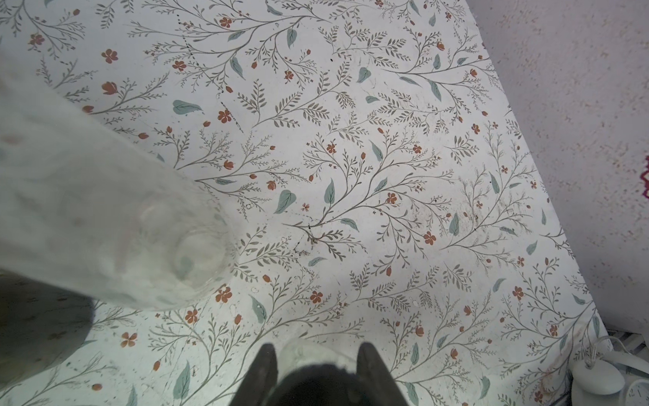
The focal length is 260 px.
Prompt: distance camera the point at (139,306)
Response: 249 mm.

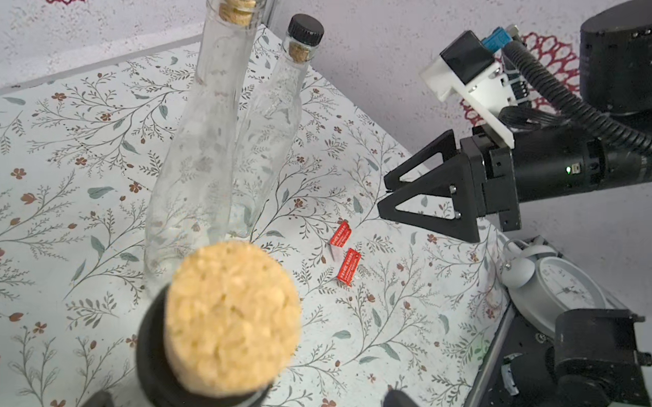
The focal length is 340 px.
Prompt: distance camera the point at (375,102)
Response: 806 mm.

